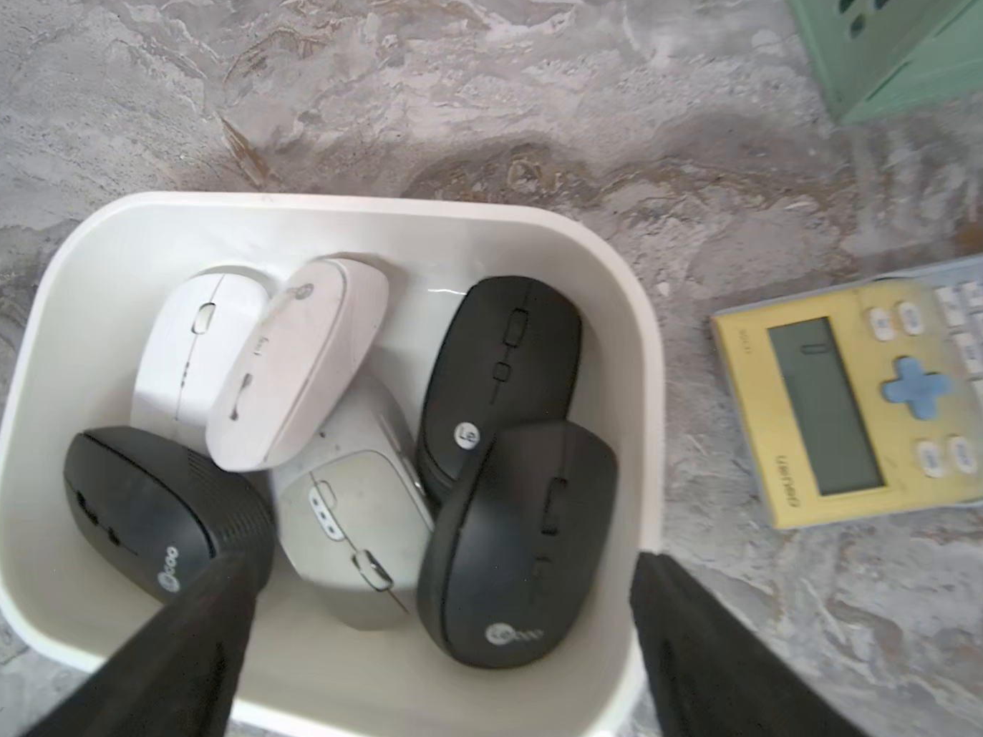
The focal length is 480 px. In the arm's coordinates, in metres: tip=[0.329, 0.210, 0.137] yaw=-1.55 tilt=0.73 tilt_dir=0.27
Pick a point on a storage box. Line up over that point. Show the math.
Storage box: at (328, 680)
Where the gripper would land: (492, 520)
Offset right in the picture ≈ -0.061 m
Offset up in the picture ≈ -0.054 m
Picture right, in the arm's axes = (cos(yaw), sin(yaw)) = (cos(-1.55), sin(-1.55)) = (0.021, -1.000)
Picture up, in the arm's axes = (-sin(yaw), cos(yaw)) = (1.000, 0.021)
Move = offset right × picture right + offset up × picture up = -0.061 × (0.021, -1.000) + (-0.054) × (1.000, 0.021) = (-0.055, 0.060) m
New position = tip + move = (0.329, 0.210) + (-0.055, 0.060) = (0.274, 0.270) m
Length of the move = √((-0.055)² + 0.060²) = 0.081 m
Lined up already (within 0.02 m)? 0.081 ≥ 0.02, so no
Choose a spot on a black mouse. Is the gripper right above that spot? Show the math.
Black mouse: at (509, 564)
Where the gripper would land: (492, 520)
Offset right in the picture ≈ 0.005 m
Offset up in the picture ≈ -0.013 m
Picture right, in the arm's axes = (cos(yaw), sin(yaw)) = (cos(-1.55), sin(-1.55)) = (0.021, -1.000)
Picture up, in the arm's axes = (-sin(yaw), cos(yaw)) = (1.000, 0.021)
Move = offset right × picture right + offset up × picture up = 0.005 × (0.021, -1.000) + (-0.013) × (1.000, 0.021) = (-0.013, -0.005) m
New position = tip + move = (0.329, 0.210) + (-0.013, -0.005) = (0.316, 0.205) m
Length of the move = √((-0.013)² + (-0.005)²) = 0.014 m
Lined up (within 0.02 m)? 0.014 < 0.02, so yes
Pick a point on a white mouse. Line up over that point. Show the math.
White mouse: at (313, 334)
Where the gripper would land: (492, 520)
Offset right in the picture ≈ -0.070 m
Offset up in the picture ≈ 0.061 m
Picture right, in the arm's axes = (cos(yaw), sin(yaw)) = (cos(-1.55), sin(-1.55)) = (0.021, -1.000)
Picture up, in the arm's axes = (-sin(yaw), cos(yaw)) = (1.000, 0.021)
Move = offset right × picture right + offset up × picture up = -0.070 × (0.021, -1.000) + 0.061 × (1.000, 0.021) = (0.060, 0.071) m
New position = tip + move = (0.329, 0.210) + (0.060, 0.071) = (0.389, 0.281) m
Length of the move = √(0.060² + 0.071²) = 0.093 m
Lined up already (within 0.02 m)? 0.093 ≥ 0.02, so no
